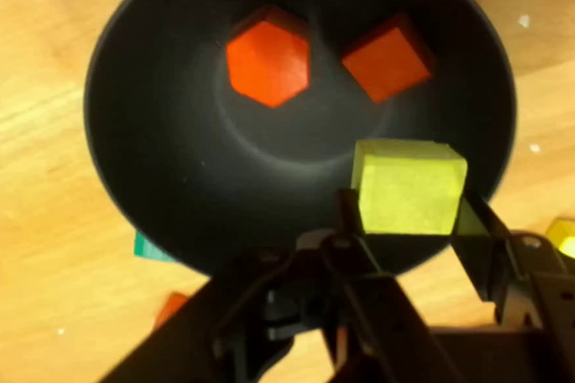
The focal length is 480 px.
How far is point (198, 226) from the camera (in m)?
0.245
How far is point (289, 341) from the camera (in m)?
0.121
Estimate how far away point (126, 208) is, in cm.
21.5
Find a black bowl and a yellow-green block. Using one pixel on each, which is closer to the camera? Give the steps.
Black bowl: at (156, 120), depth ≈ 23.0 cm
Yellow-green block: at (411, 196), depth ≈ 15.6 cm
Compare the depths: 15.6 < 23.0
Closer to the camera: yellow-green block
